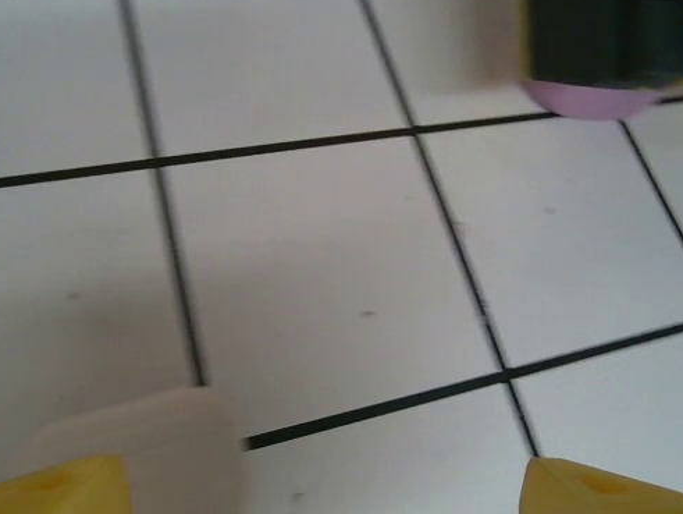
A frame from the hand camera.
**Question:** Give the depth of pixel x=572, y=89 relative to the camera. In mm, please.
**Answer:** 227 millimeters

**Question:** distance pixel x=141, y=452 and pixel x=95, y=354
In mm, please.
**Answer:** 34 millimeters

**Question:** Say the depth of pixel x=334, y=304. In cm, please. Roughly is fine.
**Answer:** 18 centimeters

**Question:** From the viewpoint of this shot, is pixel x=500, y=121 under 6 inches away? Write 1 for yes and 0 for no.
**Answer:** 0

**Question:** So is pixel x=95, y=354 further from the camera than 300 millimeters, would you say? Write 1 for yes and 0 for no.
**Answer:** 0

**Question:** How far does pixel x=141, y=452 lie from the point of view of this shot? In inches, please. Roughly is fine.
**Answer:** 6 inches

